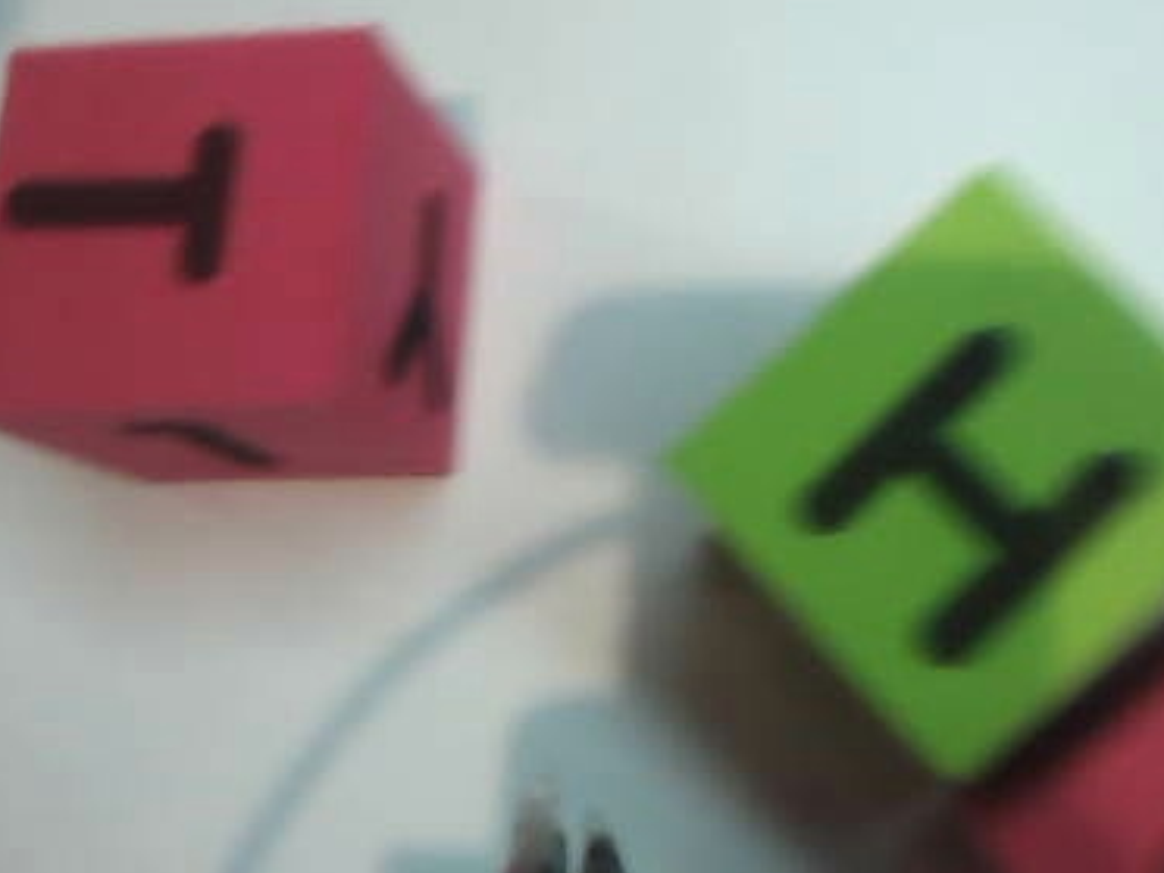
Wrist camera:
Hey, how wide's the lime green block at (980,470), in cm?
That'd be about 5.2 centimetres.
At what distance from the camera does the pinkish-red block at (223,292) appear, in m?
Depth: 0.178 metres.
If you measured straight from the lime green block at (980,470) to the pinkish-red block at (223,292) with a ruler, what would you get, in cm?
That's roughly 9.5 centimetres.
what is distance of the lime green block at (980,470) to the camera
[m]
0.159 metres.
